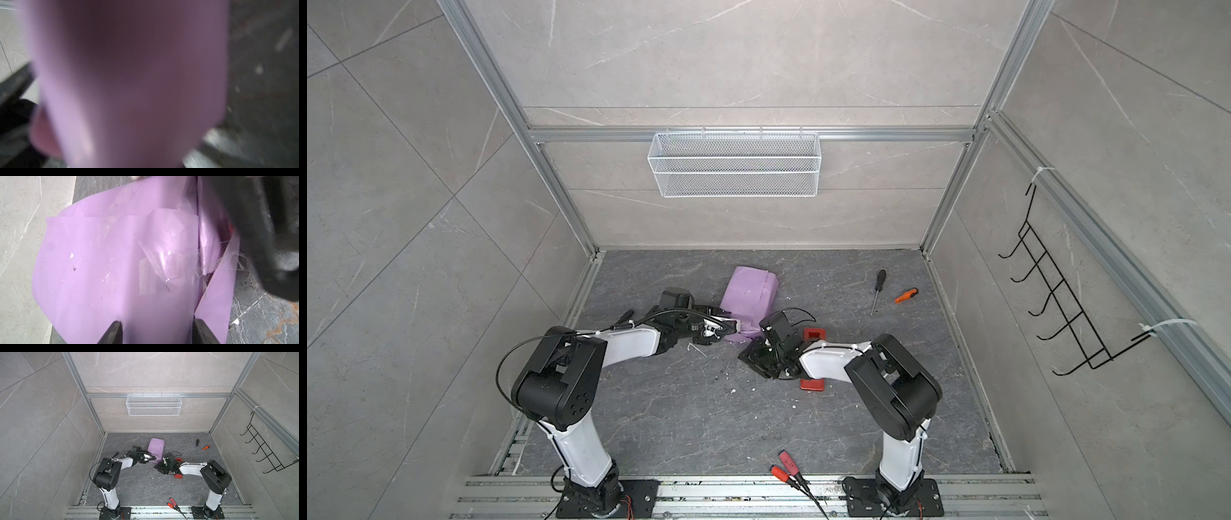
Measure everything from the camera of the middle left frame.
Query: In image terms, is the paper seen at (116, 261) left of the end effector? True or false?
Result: true
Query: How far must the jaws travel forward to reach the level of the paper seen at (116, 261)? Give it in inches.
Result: roughly 1.3 in
